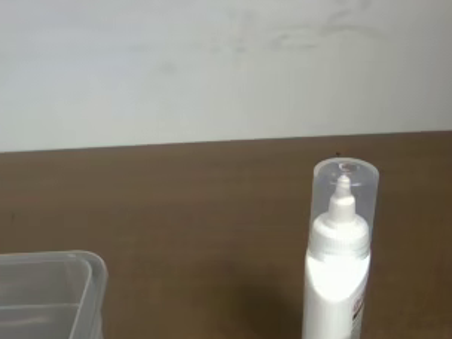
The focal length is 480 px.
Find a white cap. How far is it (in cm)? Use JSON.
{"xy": [341, 228], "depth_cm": 21.3}
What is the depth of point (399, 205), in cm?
46.2
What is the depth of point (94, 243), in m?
0.448
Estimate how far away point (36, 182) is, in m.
0.570
